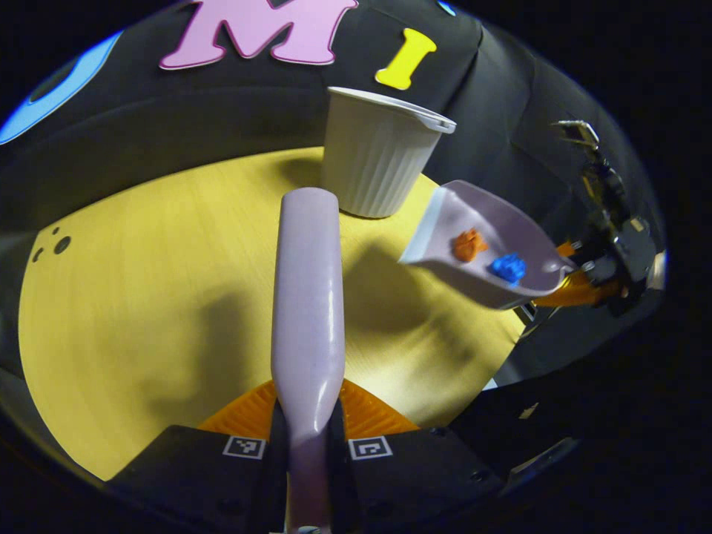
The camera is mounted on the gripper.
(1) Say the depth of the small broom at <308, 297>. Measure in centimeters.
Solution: ~11.2 cm
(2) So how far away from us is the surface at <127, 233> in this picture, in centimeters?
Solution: ~28.6 cm
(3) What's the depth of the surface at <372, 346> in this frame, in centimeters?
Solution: ~29.6 cm
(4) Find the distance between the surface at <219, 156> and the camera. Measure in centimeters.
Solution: ~46.6 cm
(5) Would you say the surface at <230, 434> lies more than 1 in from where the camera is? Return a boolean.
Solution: True
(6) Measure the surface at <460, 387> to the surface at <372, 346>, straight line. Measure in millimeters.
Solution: ~157 mm
